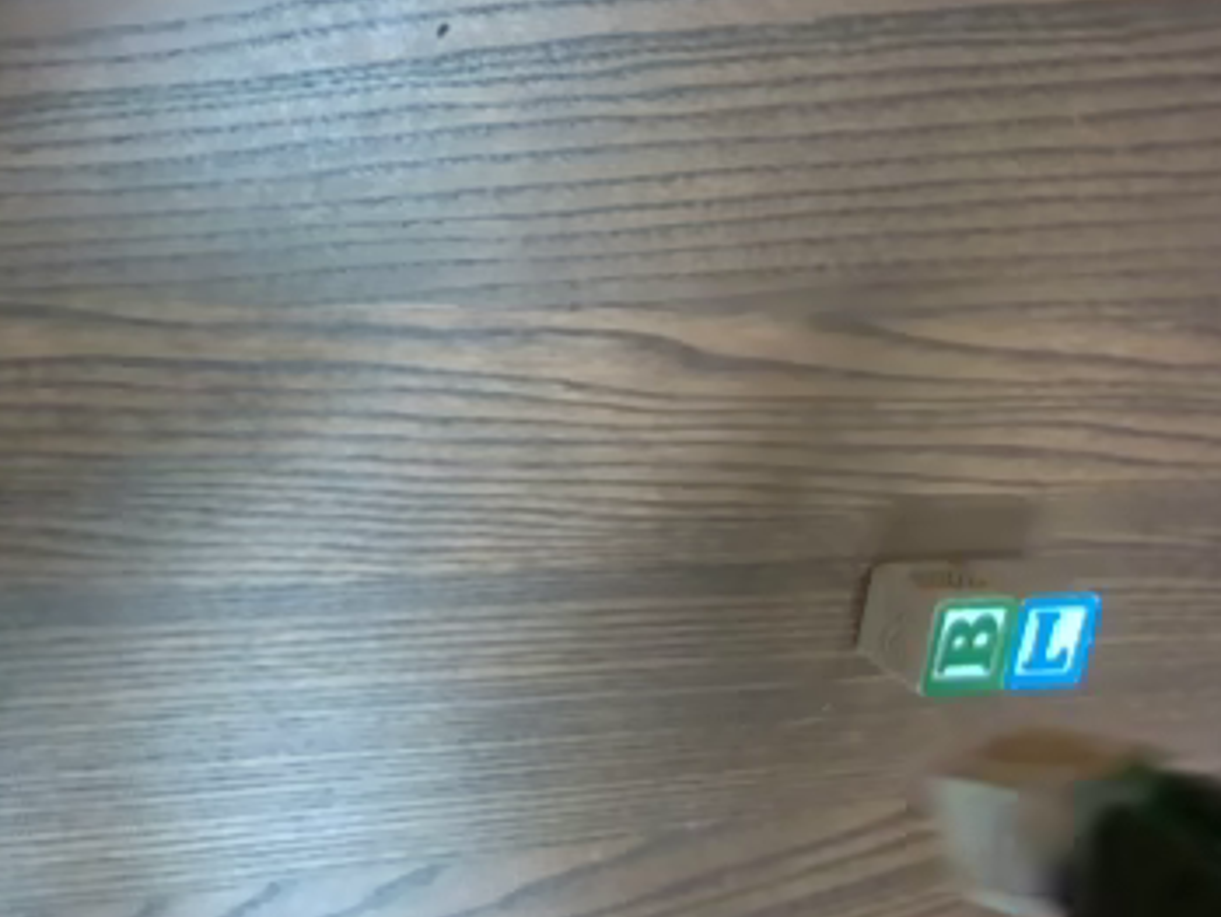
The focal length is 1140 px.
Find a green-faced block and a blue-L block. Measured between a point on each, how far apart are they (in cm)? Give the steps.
Green-faced block: pixel (974, 617), depth ≈ 32.8 cm
Blue-L block: pixel (1061, 617), depth ≈ 33.6 cm
Offset in the image plane ≈ 3.0 cm
Depth offset = 33.6 - 32.8 = 0.8 cm
Straight-line distance = √(offset in the image plane² + depth offset²) = √(3.0² + 0.8²) = 3.1 cm
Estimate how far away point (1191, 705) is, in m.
0.413
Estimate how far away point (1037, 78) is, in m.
0.317
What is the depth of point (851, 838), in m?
0.382
